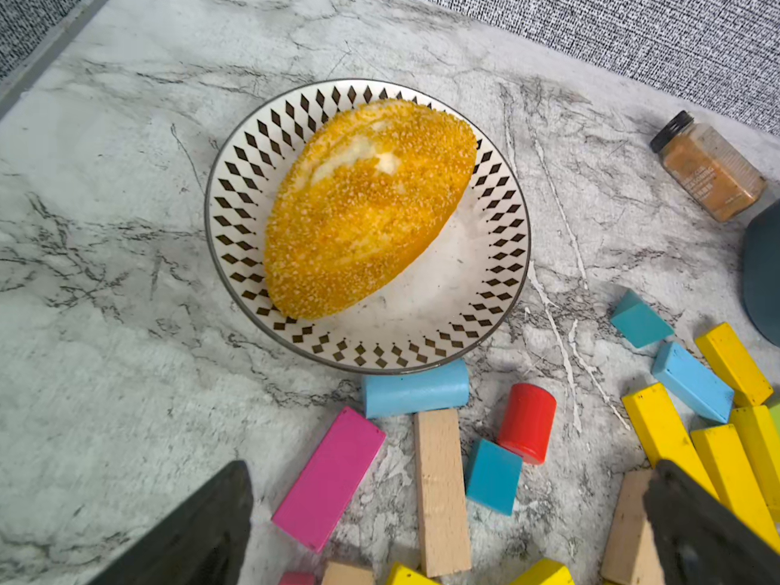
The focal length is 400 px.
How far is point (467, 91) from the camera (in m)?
0.379
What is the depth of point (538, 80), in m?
0.414
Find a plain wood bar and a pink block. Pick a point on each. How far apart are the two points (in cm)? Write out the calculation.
Plain wood bar: pixel (440, 489), depth: about 21.7 cm
Pink block: pixel (329, 476), depth: about 20.5 cm
Difference in the image plane: about 5.8 cm
Depth difference = 21.7 - 20.5 = 1.2 cm
Distance = sqrt(difference in the image plane^2 + depth difference^2) = sqrt(5.8^2 + 1.2^2) = 5.9 cm
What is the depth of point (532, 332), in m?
0.289
